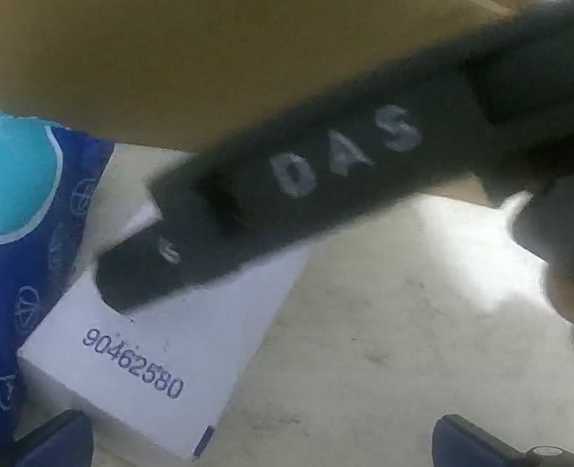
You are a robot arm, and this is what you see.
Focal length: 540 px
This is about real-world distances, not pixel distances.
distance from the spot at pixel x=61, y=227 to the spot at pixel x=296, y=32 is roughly 13 centimetres
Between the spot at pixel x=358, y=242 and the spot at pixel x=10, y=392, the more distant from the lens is the spot at pixel x=358, y=242.
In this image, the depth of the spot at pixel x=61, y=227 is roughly 18 centimetres.
